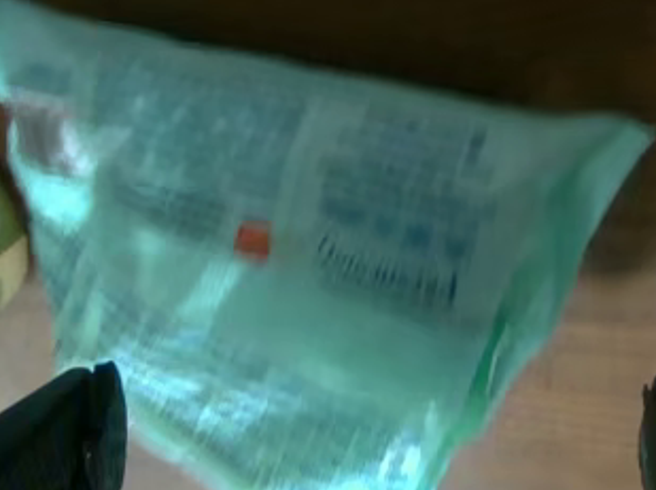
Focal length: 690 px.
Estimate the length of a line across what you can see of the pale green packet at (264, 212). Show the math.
Actual size ≈ 6.7 cm
Edge pixels: (210, 486), (294, 63)
Size in pixels = √((294 − 210)² + (486 − 63)²) = 431 px
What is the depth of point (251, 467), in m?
0.101
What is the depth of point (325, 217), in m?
0.094
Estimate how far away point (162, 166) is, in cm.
10.7
